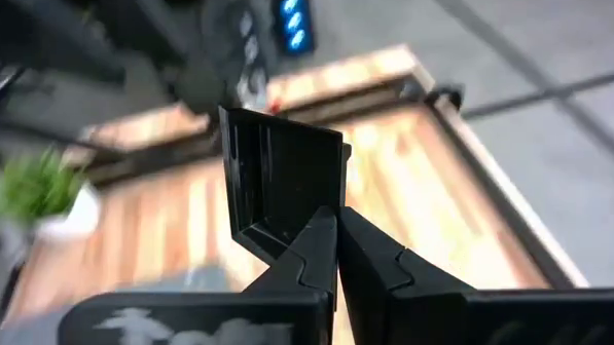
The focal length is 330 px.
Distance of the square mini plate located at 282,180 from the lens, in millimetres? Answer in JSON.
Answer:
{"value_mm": 134}
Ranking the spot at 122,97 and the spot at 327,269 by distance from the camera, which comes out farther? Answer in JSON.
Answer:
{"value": "spot at 122,97"}
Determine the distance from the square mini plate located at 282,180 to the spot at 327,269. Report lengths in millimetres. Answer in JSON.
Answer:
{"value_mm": 71}
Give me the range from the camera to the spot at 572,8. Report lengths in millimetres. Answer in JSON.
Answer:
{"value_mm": 2229}
